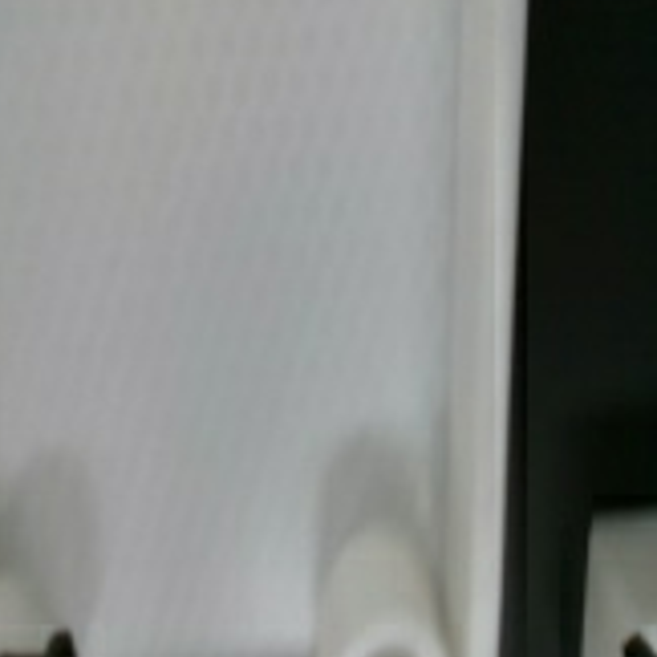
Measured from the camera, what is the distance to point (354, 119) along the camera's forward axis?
6.23 inches

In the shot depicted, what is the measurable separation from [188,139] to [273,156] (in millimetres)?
21

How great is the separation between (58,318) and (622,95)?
146mm

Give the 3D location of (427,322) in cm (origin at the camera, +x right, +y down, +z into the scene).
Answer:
(2.6, -0.1, 16.9)

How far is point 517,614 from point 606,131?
0.079 m

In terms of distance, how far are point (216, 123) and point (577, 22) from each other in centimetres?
9.0

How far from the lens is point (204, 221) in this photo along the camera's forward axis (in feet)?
0.522

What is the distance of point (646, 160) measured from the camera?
0.169m

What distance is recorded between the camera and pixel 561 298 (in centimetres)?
17.3

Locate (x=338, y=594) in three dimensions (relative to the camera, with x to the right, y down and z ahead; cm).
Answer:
(0.3, 3.9, 16.5)

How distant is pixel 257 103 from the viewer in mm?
156

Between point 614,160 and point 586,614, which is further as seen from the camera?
point 586,614

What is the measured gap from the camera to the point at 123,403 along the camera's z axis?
0.539 ft

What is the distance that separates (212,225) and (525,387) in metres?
0.087

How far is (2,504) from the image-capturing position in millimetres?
165

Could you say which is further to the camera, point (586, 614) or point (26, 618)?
point (586, 614)

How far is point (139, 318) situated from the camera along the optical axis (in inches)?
6.35

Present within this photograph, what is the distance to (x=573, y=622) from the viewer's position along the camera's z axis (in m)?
0.189

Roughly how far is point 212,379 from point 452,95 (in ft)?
0.239

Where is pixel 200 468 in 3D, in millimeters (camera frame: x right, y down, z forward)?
(-34, 21, 169)
